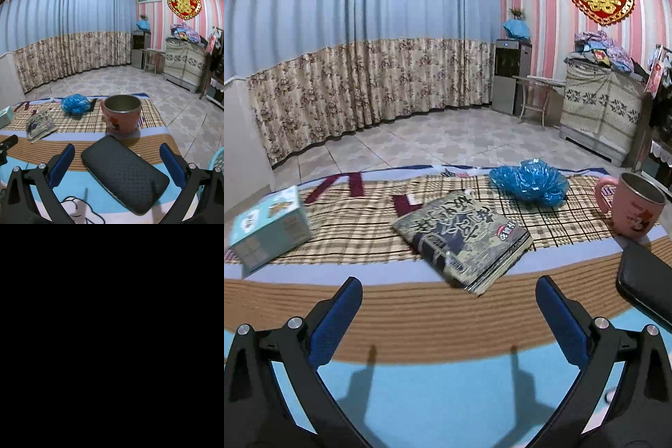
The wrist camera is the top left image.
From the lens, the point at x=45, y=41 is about 140cm away.
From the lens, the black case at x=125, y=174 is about 15cm away.
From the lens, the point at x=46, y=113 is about 29cm away.
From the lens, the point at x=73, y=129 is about 25cm away.
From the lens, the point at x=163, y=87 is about 158cm away.
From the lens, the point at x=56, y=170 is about 7cm away.
